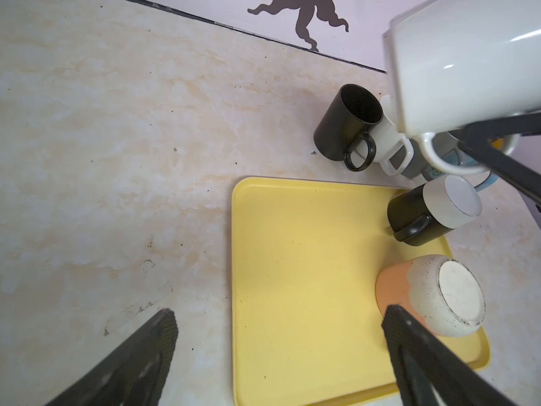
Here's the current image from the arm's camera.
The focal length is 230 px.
Q: Find the distance between the black mug at 421,217 and the camera.
A) 151 millimetres B) 329 millimetres
A: B
Q: Which of the surface at 50,31 and the surface at 127,250 is the camera farther from?
A) the surface at 50,31 B) the surface at 127,250
A: A
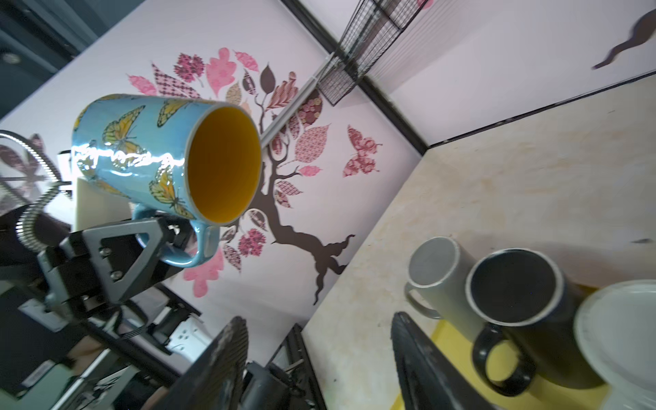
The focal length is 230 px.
Q: Find the distance between the upright black mug at 514,287 and the camera.
A) 215 millimetres B) 140 millimetres
A: A
Q: Which of the grey mug at 436,262 and the surface at 251,378 is the camera farther from?
A) the grey mug at 436,262 B) the surface at 251,378
A: B
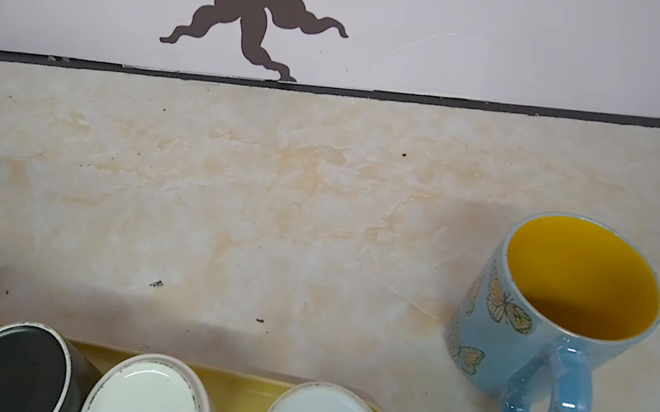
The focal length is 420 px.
Q: Find the distance between the surface at 478,37 and the camera.
A) 281 millimetres B) 549 millimetres C) 1073 millimetres D) 144 millimetres
A: B
Q: Which of the surface at 114,162 and the surface at 99,323 is the camera farther from?
A) the surface at 99,323 B) the surface at 114,162
A: B
